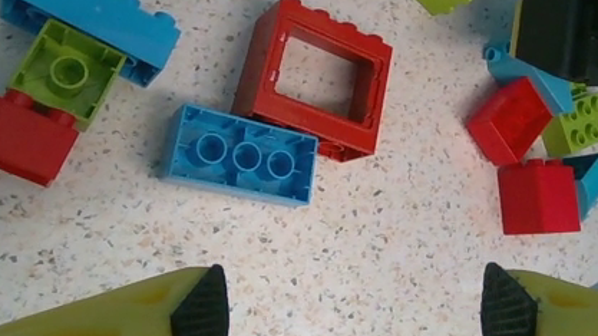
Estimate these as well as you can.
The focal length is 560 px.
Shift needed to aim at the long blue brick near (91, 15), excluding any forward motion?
10.2 centimetres to the left; 0.3 centimetres up
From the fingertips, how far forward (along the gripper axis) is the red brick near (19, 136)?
9.3 centimetres
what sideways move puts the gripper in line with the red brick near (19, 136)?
11.6 centimetres to the left
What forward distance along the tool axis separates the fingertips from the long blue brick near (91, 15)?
13.3 centimetres
